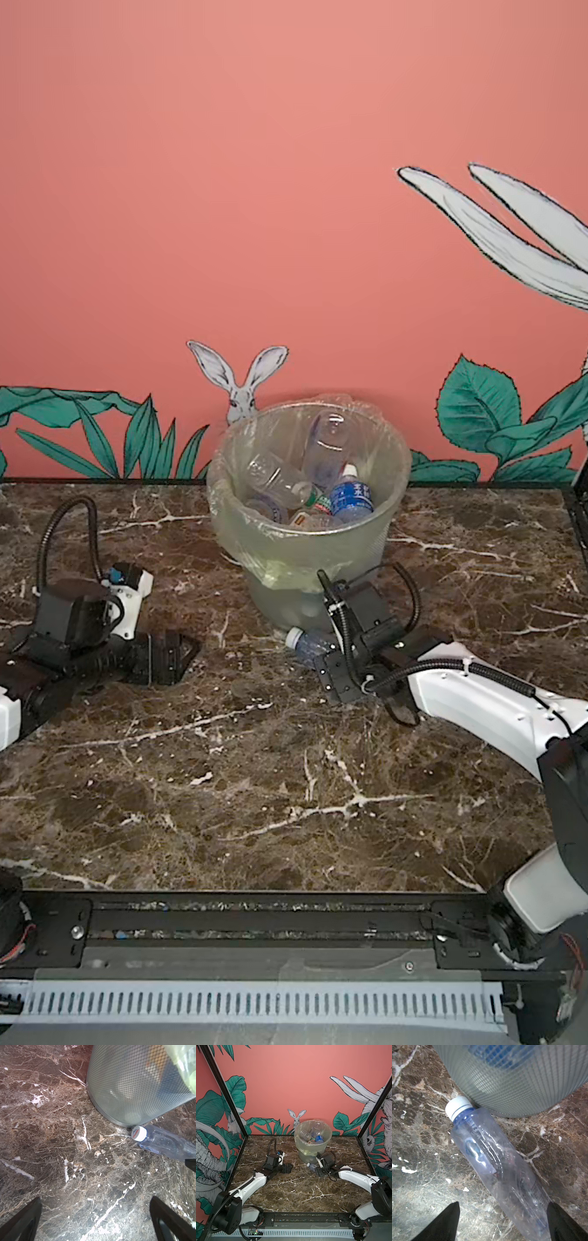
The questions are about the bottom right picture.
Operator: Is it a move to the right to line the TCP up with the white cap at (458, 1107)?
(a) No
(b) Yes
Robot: a
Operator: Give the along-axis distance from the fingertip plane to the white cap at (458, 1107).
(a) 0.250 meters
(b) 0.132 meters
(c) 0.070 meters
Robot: c
